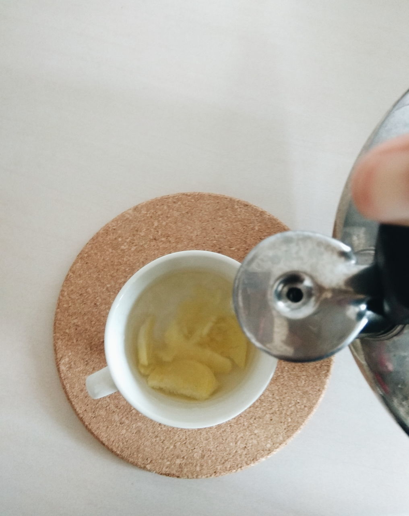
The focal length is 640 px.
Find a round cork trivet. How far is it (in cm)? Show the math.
Location: (89, 327)
Endpoints: (130, 209), (219, 473)
Apparent span = sqrt((219 - 130)^2 + (473 - 209)^2) = 279 px
True span ≈ 17.8 cm
Distance from the camera = focal length * true span / apparent span = 640 * 17.8 / 279 = 40.8 cm
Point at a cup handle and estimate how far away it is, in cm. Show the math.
Location: (100, 383)
Endpoints: (88, 391), (112, 377)
Apparent span = sqrt((112 - 88)^2 + (391 - 377)^2) = 28 px
True span ≈ 1.5 cm
Distance from the camera = focal length * true span / apparent span = 640 * 1.5 / 28 = 34.3 cm
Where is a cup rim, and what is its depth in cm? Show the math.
Location: (130, 377)
Endpoints: (116, 298), (238, 414)
Apparent span = sqrt((238 - 116)^2 + (414 - 298)^2) = 168 px
True span ≈ 9.5 cm
Distance from the camera = focal length * true span / apparent span = 640 * 9.5 / 168 = 36.2 cm
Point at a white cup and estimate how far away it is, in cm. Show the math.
Location: (138, 382)
Endpoints: (133, 275), (209, 425)
Apparent span = sqrt((209 - 133)^2 + (425 - 275)^2) = 168 px
True span ≈ 9.6 cm
Distance from the camera = focal length * true span / apparent span = 640 * 9.6 / 168 = 36.6 cm
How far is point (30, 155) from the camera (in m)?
0.477
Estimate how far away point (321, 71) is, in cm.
48.2
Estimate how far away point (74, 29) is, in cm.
49.7
